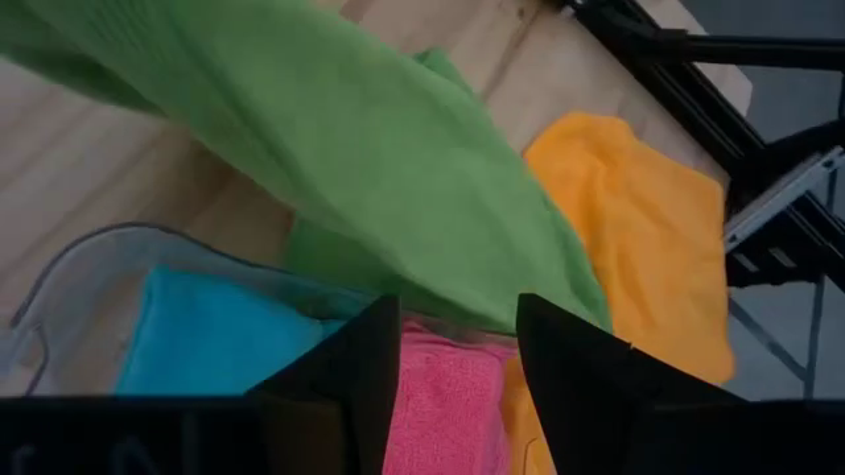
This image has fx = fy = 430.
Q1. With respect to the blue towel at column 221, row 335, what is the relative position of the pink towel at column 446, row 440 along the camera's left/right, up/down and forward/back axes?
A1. 116 millimetres right, 62 millimetres down, 19 millimetres forward

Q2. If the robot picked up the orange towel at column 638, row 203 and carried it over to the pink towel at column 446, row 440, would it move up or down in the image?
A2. down

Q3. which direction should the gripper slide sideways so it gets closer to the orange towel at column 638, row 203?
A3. right

